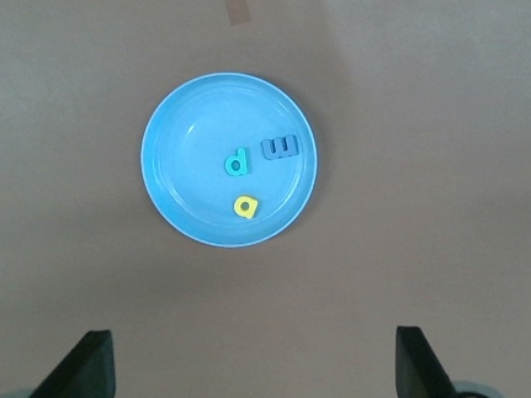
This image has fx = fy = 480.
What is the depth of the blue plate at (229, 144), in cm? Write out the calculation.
Physical size: about 19.7 cm
Edge pixels: (146, 187), (312, 132)
Size in the image = sqrt((312 - 146)^2 + (187 - 132)^2) = 175 px
Distance from the camera = focal length * physical size / size in the image = 480 * 19.7 / 175 = 54.0 cm
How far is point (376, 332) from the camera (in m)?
0.58
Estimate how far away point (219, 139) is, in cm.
55.1
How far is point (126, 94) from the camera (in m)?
0.55
